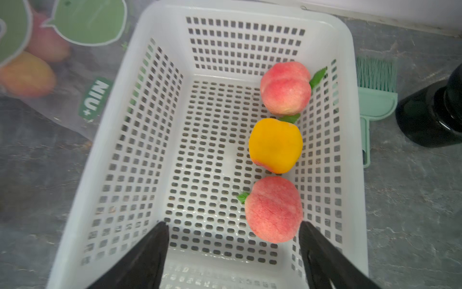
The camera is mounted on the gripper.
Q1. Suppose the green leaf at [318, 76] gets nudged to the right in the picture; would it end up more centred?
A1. no

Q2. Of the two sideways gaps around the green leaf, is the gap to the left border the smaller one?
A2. no

